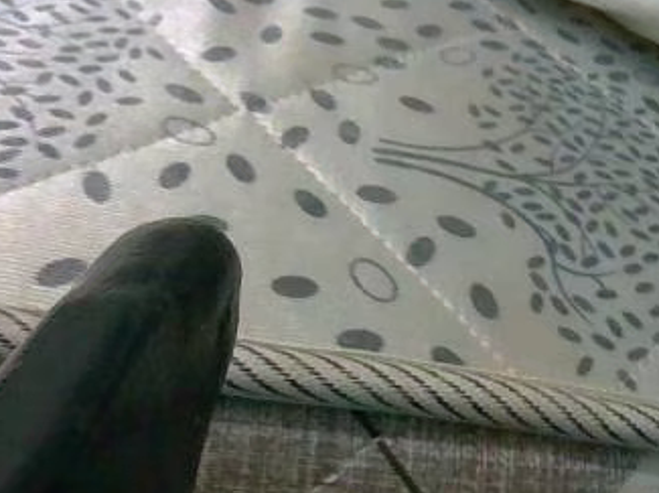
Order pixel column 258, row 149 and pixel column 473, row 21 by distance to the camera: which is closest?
pixel column 258, row 149
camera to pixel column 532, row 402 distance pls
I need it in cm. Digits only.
15.6
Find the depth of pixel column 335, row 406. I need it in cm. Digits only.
15.3
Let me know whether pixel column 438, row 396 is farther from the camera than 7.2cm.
yes
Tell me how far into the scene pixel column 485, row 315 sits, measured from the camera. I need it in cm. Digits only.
16.9
